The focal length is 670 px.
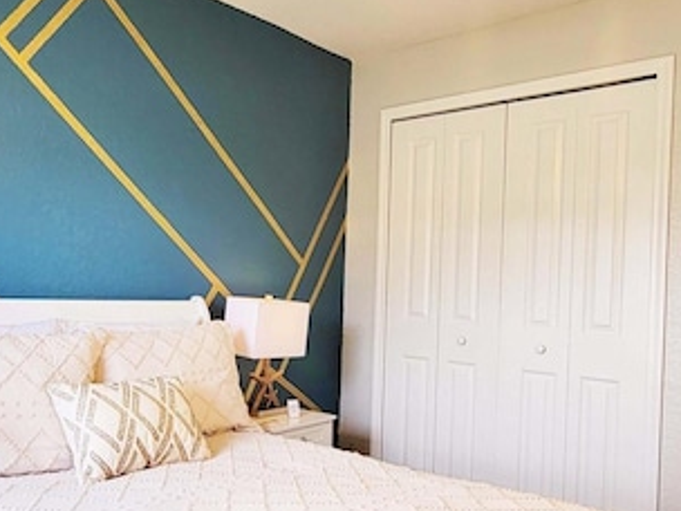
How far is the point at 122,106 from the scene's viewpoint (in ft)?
8.69

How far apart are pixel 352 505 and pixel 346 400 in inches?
87.2

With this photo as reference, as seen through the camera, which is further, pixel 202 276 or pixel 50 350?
pixel 202 276

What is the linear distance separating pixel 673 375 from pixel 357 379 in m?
1.52

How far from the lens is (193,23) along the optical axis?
2.98 metres

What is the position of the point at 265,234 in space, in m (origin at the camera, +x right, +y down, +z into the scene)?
(-0.39, -0.10, 3.36)

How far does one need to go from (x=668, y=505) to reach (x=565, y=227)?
4.04ft

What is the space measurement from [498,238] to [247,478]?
204 centimetres

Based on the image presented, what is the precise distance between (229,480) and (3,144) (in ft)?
4.64

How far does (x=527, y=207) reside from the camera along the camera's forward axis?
3405 millimetres

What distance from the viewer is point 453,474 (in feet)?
11.4

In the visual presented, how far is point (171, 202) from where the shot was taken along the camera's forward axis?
285 centimetres

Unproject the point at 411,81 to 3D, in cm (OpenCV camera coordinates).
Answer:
(34, -92, 378)

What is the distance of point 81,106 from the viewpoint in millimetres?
2493

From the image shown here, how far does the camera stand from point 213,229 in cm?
306

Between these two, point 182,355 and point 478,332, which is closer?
point 182,355

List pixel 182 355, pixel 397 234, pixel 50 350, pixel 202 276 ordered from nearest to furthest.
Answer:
pixel 50 350
pixel 182 355
pixel 202 276
pixel 397 234

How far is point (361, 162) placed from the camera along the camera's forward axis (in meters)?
3.92

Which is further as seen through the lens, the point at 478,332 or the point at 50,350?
the point at 478,332

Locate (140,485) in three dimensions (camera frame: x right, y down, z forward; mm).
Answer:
(-531, 608, 1684)

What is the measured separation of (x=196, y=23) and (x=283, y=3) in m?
0.42

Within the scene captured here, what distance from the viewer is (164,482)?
5.65ft

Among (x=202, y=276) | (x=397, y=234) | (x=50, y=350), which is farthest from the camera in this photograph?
(x=397, y=234)
